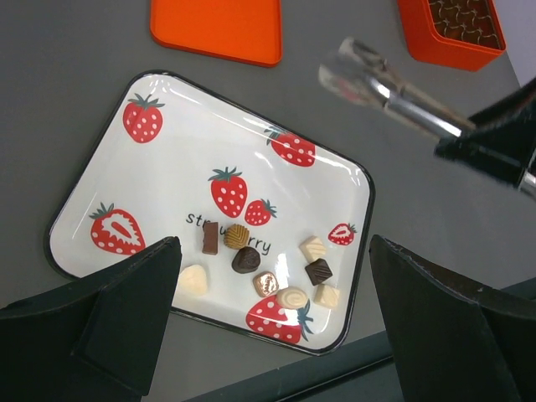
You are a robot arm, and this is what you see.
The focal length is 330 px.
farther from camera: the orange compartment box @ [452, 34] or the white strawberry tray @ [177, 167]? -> The orange compartment box sits farther back.
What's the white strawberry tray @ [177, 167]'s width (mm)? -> About 352 mm.
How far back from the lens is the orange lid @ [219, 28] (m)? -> I'd say 0.462 m.
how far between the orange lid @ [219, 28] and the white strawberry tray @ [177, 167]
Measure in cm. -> Estimated: 22.0 cm.
